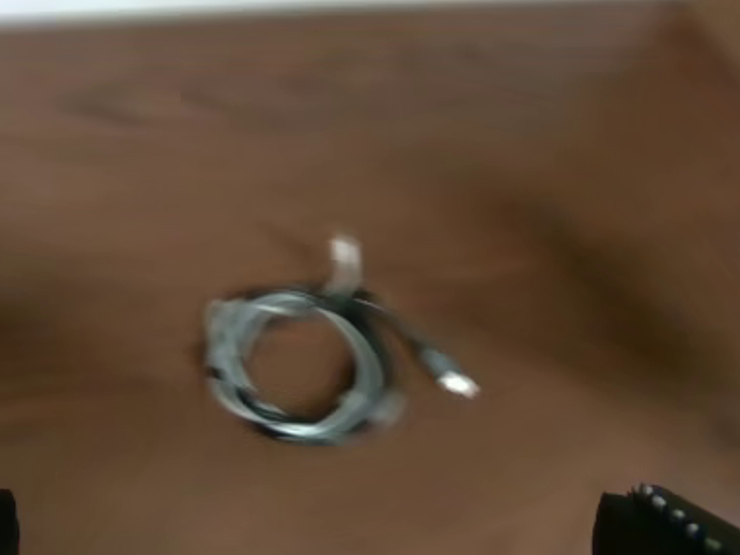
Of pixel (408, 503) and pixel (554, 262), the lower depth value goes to pixel (408, 503).
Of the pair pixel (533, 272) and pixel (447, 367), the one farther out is pixel (533, 272).
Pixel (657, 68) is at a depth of 35.0 inches.
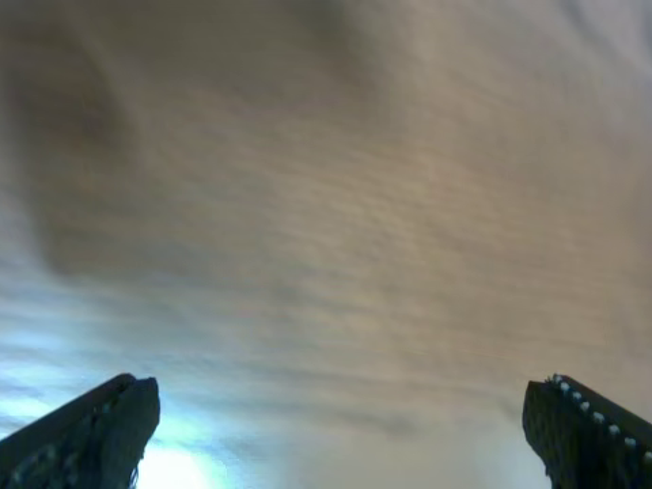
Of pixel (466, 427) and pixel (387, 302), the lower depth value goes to pixel (387, 302).
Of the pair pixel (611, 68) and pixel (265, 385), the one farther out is pixel (611, 68).
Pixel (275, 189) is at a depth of 6.8 inches.
